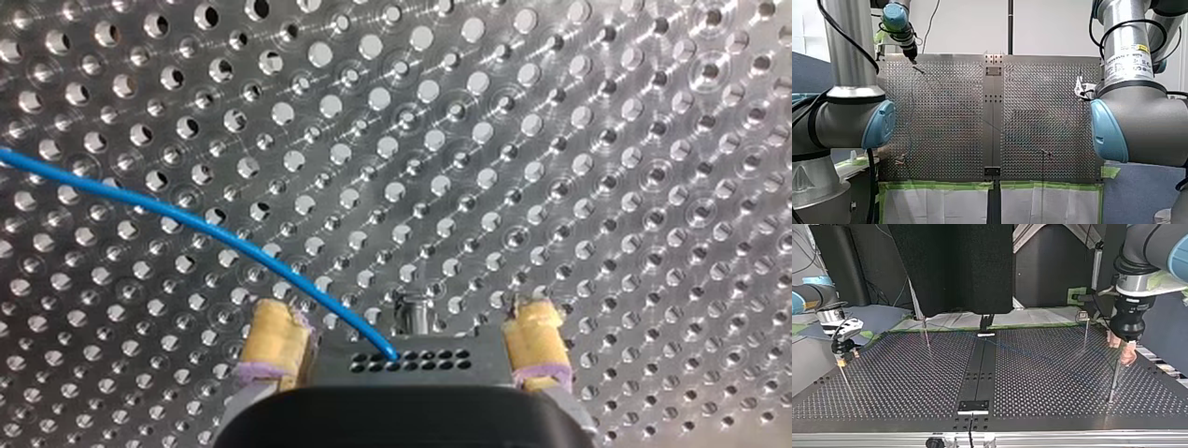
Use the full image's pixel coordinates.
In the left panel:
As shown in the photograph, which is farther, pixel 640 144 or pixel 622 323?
pixel 622 323

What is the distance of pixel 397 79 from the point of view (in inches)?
8.74

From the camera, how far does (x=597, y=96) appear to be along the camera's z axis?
225 millimetres

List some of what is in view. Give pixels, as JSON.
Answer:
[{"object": "blue cable", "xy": [189, 218]}]

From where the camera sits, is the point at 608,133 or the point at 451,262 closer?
the point at 608,133

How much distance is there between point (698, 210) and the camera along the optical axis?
247 millimetres

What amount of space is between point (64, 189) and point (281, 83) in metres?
0.11

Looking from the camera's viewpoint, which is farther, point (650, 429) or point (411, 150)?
point (650, 429)

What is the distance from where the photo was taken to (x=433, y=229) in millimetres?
248

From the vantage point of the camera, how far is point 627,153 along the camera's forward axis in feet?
0.77

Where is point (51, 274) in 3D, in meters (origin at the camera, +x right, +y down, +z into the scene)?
(-0.159, 0.015, 0.258)

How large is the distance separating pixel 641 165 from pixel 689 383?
0.12 metres

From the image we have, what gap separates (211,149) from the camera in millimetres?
234

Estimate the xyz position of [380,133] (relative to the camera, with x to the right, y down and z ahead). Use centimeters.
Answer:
(-0.8, -4.4, 23.1)

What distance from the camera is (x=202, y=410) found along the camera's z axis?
288 mm

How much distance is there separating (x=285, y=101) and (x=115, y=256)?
0.355ft

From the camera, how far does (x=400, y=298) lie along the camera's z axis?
261 millimetres

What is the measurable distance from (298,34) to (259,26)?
1.5 cm
